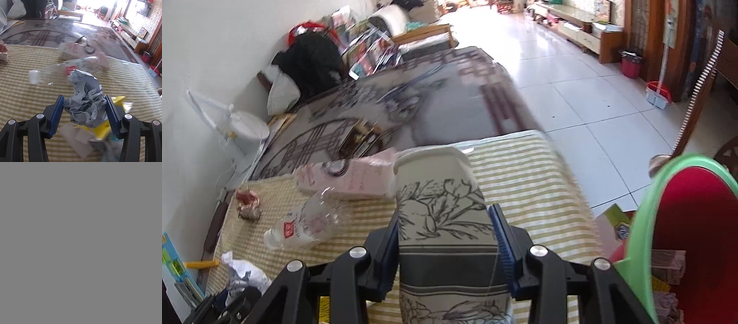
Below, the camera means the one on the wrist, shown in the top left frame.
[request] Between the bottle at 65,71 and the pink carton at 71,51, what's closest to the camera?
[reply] bottle
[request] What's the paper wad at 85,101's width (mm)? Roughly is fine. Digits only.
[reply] 38
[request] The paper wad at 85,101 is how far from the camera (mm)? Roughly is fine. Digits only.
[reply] 96
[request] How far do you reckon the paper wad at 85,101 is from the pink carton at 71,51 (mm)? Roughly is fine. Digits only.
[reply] 198
